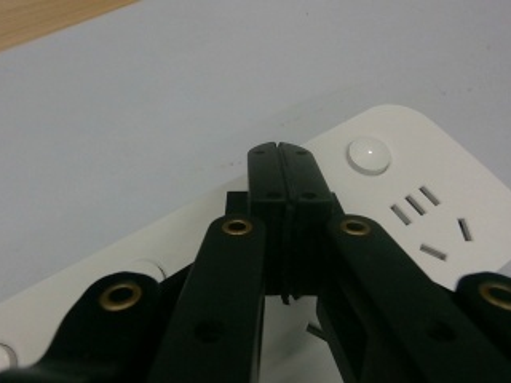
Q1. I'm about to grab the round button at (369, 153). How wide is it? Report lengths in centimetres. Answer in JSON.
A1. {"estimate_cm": 1.5}

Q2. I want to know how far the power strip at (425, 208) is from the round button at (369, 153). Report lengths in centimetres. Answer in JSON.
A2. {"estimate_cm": 2.6}

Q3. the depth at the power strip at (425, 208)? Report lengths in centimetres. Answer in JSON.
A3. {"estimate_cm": 11.2}

